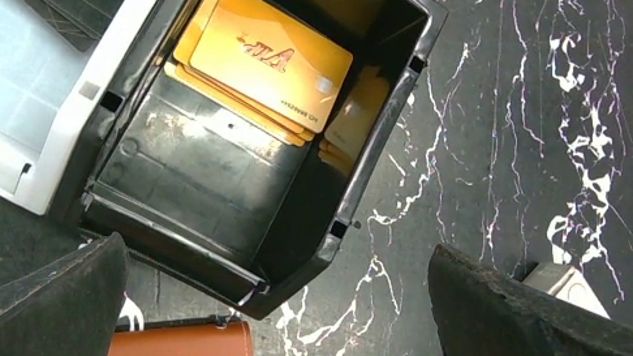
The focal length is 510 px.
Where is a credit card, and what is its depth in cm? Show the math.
Pixel: (254, 47)
Opposite edges: (209, 23), (337, 94)
Size in pixels = √((337 - 209)² + (94 - 23)²) = 146 px
Real size ≈ 8.4 cm
Distance from the camera = focal length · real size / size in pixels = 510 · 8.4 / 146 = 29.3 cm
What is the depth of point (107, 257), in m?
0.13
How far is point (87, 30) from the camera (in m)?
0.26
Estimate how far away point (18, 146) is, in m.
0.24
